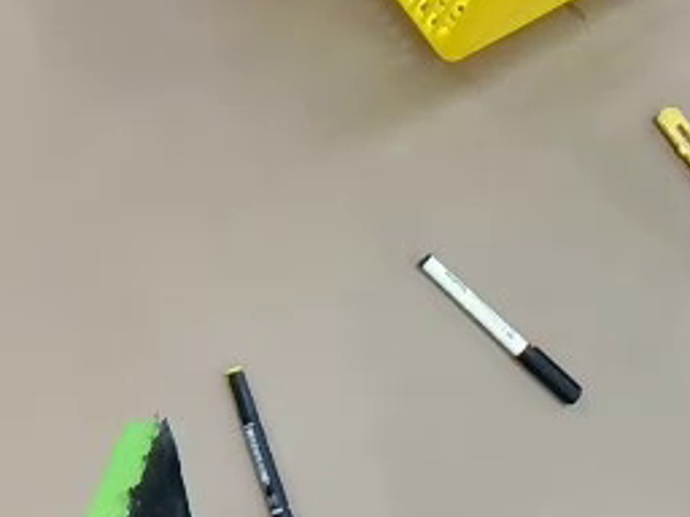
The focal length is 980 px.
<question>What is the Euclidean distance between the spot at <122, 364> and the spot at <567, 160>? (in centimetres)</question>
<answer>34.5</answer>
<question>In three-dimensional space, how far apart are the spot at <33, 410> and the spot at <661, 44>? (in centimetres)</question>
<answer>55.5</answer>
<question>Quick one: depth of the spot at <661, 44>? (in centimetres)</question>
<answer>75.7</answer>
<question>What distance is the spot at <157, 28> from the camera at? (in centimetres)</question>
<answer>62.1</answer>
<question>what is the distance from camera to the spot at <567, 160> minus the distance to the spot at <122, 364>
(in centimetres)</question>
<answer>13.9</answer>
